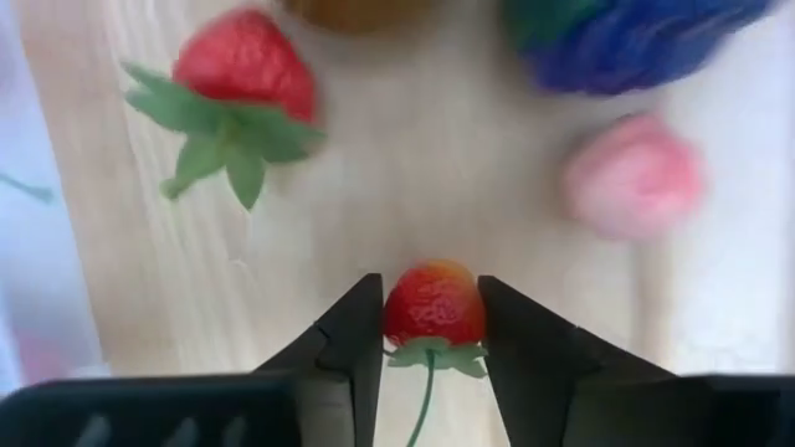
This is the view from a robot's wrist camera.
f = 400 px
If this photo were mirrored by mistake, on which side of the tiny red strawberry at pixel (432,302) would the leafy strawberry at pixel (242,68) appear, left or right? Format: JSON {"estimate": "right"}
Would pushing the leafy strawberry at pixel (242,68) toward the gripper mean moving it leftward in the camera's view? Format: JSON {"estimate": "no"}
